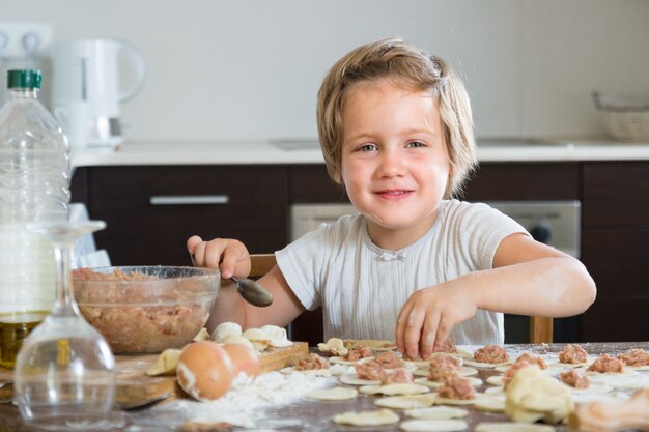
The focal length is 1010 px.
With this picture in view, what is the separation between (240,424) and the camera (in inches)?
34.8

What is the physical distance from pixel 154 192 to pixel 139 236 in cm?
14

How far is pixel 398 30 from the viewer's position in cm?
338

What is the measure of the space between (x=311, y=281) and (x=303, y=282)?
0.6 inches

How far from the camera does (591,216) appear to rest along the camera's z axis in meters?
2.89

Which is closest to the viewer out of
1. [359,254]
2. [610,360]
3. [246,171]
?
[610,360]

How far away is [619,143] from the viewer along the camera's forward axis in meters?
3.14

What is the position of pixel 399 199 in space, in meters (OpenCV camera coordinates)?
(0.11, -0.02, 1.46)

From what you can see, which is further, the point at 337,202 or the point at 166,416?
the point at 337,202

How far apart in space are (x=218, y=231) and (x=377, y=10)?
1.01 metres

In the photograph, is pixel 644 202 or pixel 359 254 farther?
pixel 644 202

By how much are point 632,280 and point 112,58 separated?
1.68 m

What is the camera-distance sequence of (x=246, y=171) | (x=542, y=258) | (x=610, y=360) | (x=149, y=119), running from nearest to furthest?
(x=610, y=360) < (x=542, y=258) < (x=246, y=171) < (x=149, y=119)

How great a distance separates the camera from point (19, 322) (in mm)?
1085

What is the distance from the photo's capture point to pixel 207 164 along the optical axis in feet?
9.25

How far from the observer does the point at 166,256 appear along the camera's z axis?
2879mm

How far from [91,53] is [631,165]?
5.31 feet

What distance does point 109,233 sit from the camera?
285 cm

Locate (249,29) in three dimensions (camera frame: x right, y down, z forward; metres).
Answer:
(-0.25, -0.61, 3.34)

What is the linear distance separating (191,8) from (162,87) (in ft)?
0.90

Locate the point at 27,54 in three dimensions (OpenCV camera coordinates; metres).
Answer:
(-0.94, -0.51, 3.22)

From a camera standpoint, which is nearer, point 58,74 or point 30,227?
point 30,227

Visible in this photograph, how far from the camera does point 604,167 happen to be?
2.87m
